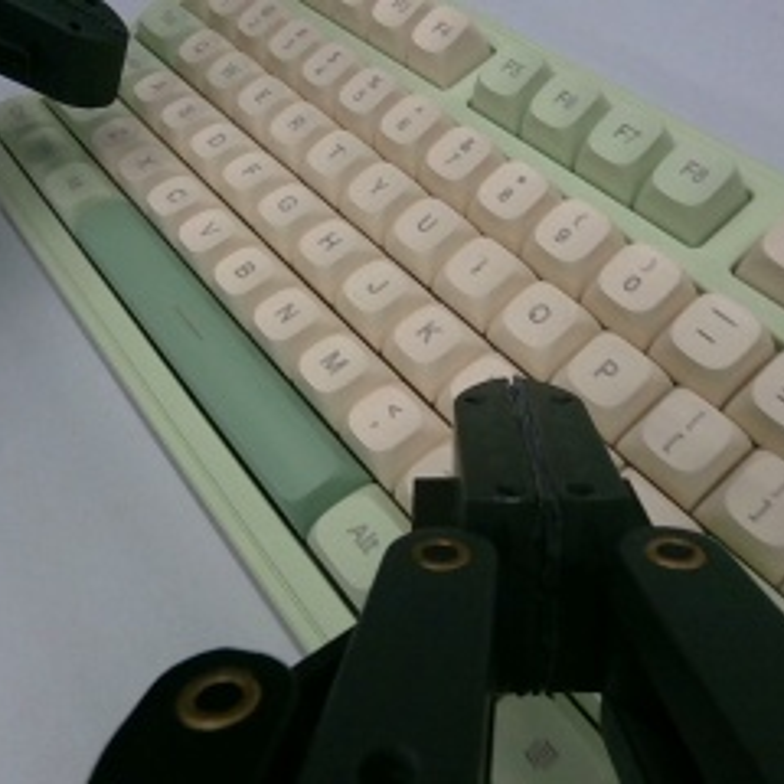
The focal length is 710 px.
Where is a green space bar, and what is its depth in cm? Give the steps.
Pixel: (298, 462)
Endpoints: (183, 380), (243, 330)
Apparent size = sqrt((243 - 183)^2 + (380 - 330)^2) = 78 px
Actual size: about 1.7 cm
Distance from the camera = focal length * actual size / apparent size = 710 * 1.7 / 78 = 15.5 cm
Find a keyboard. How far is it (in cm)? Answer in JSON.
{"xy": [367, 217], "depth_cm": 17.3}
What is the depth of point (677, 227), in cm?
15.4
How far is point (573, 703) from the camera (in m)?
0.108
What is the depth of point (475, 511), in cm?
7.2
